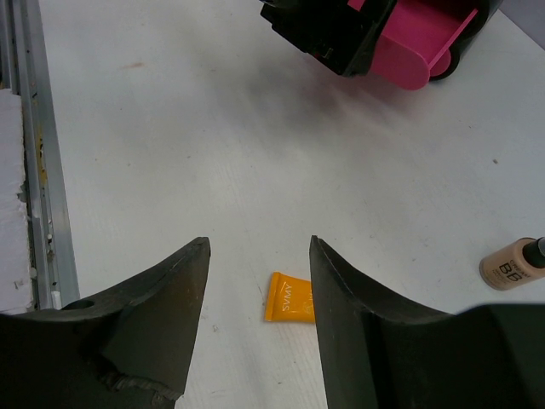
distance from camera to the metal rail @ <38, 170> (cm): 36.7
depth at the orange tube @ <288, 301> (cm): 29.7
distance point <152, 326> to the orange tube @ <288, 301> (cm): 22.5
the tan dark-capped bottle @ <509, 264> compared to point <243, 152>, nearer: tan dark-capped bottle @ <509, 264>
distance between the tan dark-capped bottle @ <509, 264> and the metal rail @ <38, 170> (cm): 48.8
camera range to point <468, 39> (cm): 40.5
sensor-to-point <491, 102> distance (cm): 45.1
